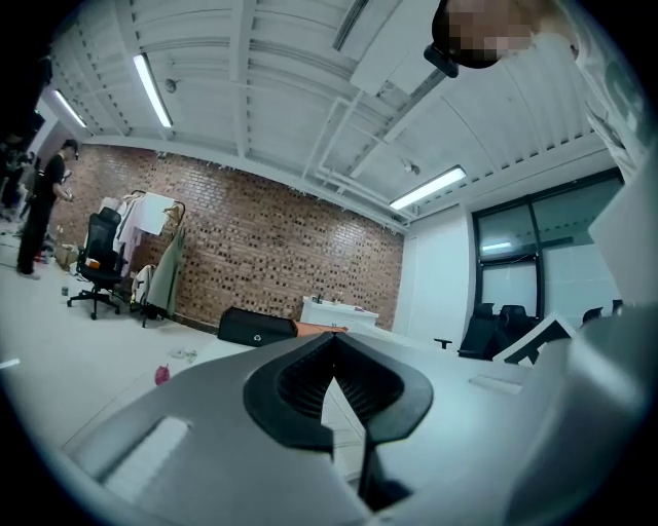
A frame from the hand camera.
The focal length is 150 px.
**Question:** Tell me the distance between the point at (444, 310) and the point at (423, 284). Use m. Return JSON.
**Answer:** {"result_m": 0.60}

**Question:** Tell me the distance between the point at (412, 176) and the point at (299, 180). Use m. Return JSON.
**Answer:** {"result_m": 1.76}

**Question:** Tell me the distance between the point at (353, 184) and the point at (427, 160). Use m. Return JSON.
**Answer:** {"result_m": 1.10}

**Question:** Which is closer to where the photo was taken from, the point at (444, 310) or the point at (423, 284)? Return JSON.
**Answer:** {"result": "point at (444, 310)"}

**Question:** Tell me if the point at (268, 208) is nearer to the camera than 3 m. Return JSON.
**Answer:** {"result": true}

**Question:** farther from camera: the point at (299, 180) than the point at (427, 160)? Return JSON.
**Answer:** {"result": true}

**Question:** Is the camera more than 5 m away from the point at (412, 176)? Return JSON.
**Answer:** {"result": false}

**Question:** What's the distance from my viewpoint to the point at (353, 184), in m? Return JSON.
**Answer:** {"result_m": 2.19}

